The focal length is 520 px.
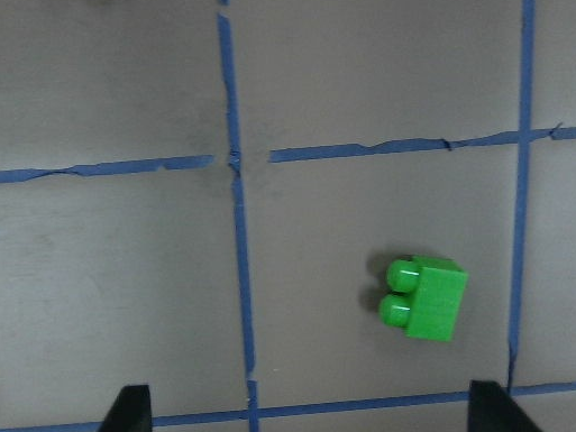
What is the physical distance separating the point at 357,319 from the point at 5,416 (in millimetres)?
338

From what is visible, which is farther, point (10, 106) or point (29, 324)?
point (29, 324)

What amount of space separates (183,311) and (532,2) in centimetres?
38.1

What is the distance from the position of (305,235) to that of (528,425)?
0.329m

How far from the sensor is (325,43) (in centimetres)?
40.7

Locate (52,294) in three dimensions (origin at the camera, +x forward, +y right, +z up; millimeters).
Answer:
(449, -205, -69)

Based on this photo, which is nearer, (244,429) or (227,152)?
(227,152)

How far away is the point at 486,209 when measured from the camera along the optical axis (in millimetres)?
450

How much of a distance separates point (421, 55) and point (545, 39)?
0.324 ft

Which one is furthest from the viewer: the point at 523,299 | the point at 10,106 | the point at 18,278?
the point at 523,299

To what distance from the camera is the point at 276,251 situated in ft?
1.474

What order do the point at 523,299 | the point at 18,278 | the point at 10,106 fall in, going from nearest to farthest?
the point at 10,106
the point at 18,278
the point at 523,299

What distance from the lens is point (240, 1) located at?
396 mm

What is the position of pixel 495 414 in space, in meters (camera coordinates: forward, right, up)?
(0.130, 0.051, -0.049)

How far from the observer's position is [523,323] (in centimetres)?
48.0

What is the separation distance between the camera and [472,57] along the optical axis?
0.417m

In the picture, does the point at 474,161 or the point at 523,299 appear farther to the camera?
the point at 523,299

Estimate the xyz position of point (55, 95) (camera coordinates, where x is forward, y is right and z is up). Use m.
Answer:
(0.406, -0.184, 0.095)

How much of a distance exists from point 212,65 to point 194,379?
278 mm

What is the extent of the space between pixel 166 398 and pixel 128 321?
0.084 metres

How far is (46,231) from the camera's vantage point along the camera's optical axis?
434 millimetres

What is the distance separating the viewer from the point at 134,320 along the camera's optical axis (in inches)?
18.08

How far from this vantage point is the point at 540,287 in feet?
1.548
